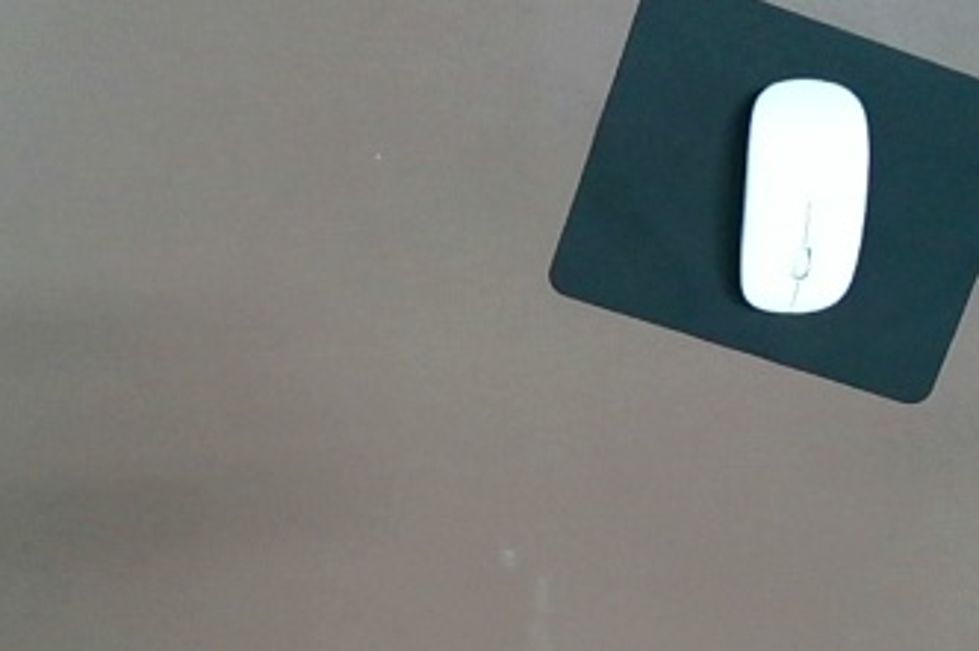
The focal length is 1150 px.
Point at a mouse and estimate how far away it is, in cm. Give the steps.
Location: (809, 198)
Endpoints: (798, 312), (813, 80)
Size in the image = sqrt((813 - 798)^2 + (312 - 80)^2) = 232 px
Actual size ≈ 11.2 cm
Depth = focal length * actual size / size in the image = 1150 * 11.2 / 232 = 55.5 cm
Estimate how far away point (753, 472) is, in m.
0.590
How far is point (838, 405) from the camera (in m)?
0.586
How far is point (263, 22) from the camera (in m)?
0.536
